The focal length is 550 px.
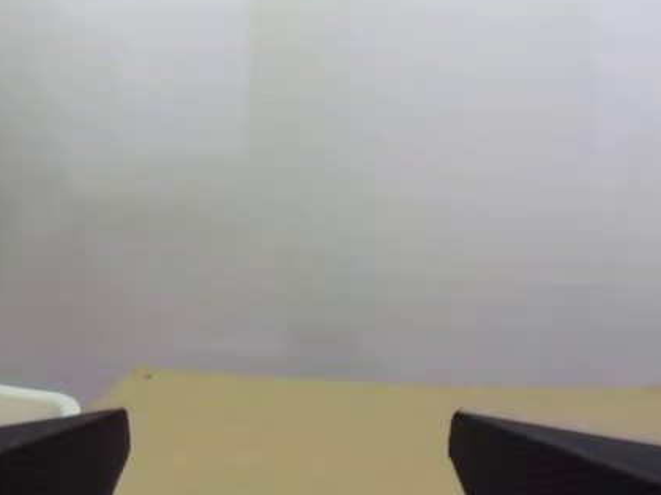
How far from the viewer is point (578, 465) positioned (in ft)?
0.217

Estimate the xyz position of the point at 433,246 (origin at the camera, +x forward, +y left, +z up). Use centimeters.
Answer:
(66.5, -12.7, 0.2)

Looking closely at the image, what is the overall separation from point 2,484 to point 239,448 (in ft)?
1.037

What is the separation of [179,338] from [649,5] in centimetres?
79.4

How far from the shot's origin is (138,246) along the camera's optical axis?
0.692m

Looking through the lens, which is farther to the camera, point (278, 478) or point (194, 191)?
point (194, 191)

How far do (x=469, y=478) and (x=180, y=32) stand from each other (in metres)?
0.677

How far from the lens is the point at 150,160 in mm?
675

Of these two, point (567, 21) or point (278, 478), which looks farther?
point (567, 21)

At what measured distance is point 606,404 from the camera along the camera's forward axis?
1.422 feet

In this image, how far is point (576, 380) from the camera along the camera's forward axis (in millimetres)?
670

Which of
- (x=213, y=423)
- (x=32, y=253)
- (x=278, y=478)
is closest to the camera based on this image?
(x=278, y=478)

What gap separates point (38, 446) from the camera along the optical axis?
0.066 metres

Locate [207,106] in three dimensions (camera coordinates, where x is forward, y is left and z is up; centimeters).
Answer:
(66.0, 15.3, 18.0)

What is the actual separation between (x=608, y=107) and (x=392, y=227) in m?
0.329

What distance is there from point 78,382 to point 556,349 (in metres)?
0.680

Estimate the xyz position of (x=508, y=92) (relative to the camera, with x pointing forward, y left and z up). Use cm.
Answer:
(63.3, -22.2, 19.4)

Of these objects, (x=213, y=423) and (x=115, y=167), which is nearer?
(x=213, y=423)

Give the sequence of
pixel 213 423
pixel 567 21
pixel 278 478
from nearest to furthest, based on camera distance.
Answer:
pixel 278 478 → pixel 213 423 → pixel 567 21

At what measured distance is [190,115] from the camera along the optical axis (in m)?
0.664

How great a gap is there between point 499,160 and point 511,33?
6.42 inches

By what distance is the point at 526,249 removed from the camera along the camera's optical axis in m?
0.657

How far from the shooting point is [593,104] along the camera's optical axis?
62.6cm
